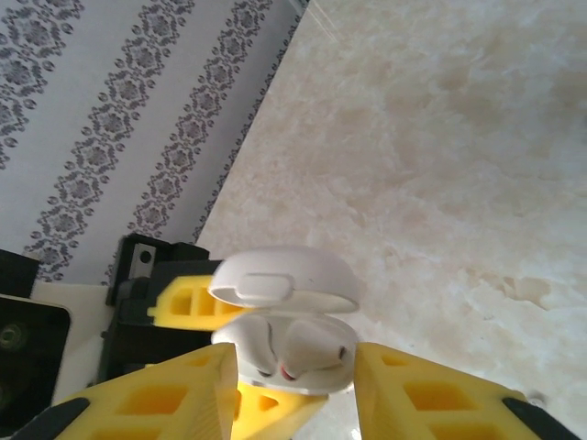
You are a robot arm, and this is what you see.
### Advance the TCP 2 centimeters along its approach direction: would it remain short of the tiny white plastic earbud near column 249, row 332?
no

### Advance the TCP 2 centimeters along its approach direction: would it remain short of the charging case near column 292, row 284?
no

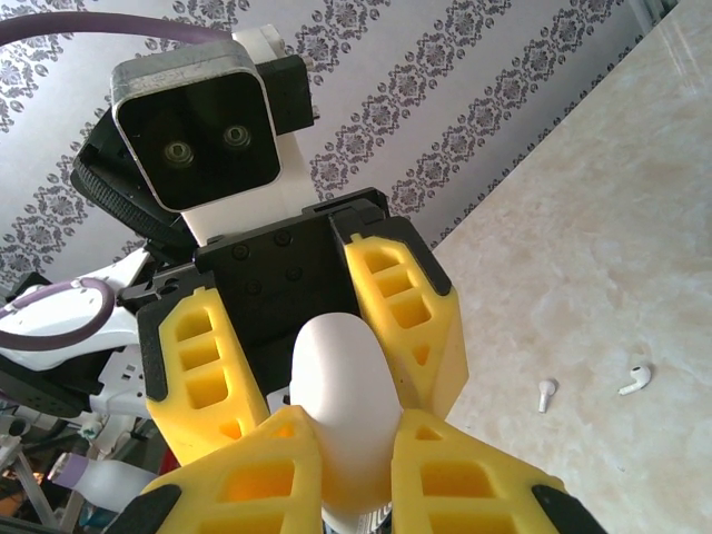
### Advance the TCP 36 centimeters along its approach direction: would it remain short of the white earbud near column 641, row 373?
no

